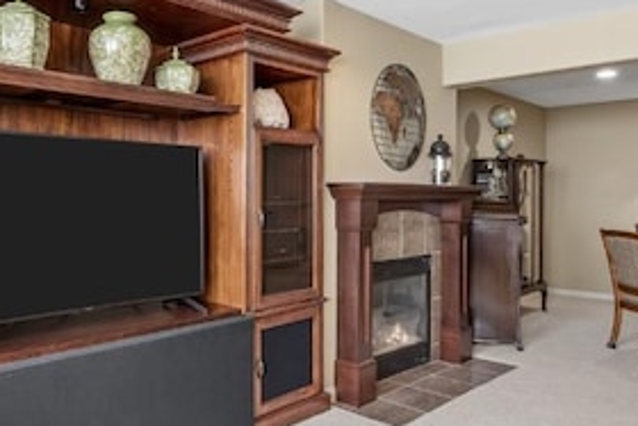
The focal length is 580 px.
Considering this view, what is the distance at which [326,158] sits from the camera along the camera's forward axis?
11.5ft

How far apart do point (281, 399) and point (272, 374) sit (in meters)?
0.15

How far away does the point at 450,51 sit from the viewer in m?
4.62

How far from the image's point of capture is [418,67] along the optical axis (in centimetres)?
434

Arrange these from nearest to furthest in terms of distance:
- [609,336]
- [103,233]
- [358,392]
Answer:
[103,233] < [358,392] < [609,336]

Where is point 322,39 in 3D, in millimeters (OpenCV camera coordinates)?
(-11, -1020, 3453)

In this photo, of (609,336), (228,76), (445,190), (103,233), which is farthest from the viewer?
(609,336)

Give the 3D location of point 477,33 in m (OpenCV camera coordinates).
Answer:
(1.09, -1.30, 4.40)

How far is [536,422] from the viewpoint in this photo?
3318 mm

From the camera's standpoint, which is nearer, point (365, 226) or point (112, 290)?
point (112, 290)

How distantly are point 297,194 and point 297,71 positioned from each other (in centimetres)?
67

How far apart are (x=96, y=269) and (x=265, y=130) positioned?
1102 millimetres

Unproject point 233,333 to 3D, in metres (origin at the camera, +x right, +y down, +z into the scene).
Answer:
(-0.42, 0.56, 2.67)

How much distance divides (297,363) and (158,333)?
101 cm

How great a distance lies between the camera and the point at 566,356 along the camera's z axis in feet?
15.5

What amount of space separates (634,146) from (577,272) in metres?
1.59

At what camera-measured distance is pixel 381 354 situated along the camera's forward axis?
400cm

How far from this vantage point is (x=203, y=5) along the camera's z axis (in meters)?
2.59

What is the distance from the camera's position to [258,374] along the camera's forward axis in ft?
9.44

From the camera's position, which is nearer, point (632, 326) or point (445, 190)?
point (445, 190)

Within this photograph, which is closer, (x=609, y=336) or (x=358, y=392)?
(x=358, y=392)

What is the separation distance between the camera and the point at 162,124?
289 cm

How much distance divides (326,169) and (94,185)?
1552 mm
